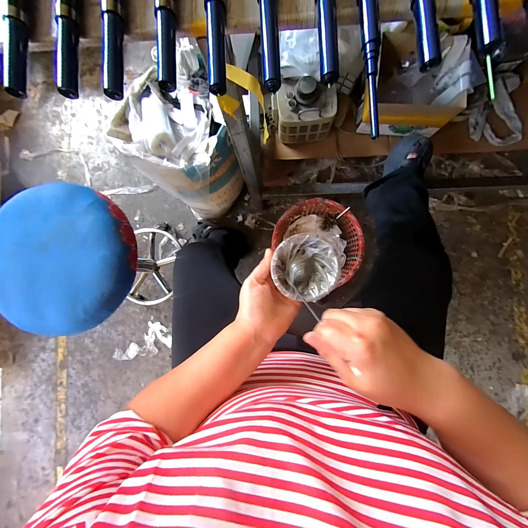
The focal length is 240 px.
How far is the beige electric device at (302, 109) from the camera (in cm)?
81.3
